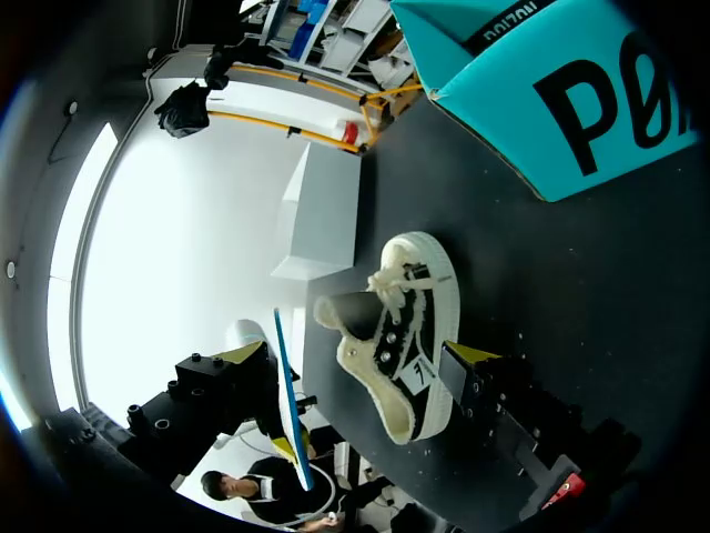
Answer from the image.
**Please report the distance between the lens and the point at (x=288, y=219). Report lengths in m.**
0.80 metres.

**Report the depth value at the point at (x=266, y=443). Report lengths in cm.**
137 centimetres.

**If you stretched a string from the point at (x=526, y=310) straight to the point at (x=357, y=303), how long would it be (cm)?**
16 centimetres.

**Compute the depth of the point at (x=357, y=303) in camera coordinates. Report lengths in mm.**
233 millimetres.

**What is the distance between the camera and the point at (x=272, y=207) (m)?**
1.59 metres.

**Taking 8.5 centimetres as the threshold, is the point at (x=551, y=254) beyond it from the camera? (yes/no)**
Yes.

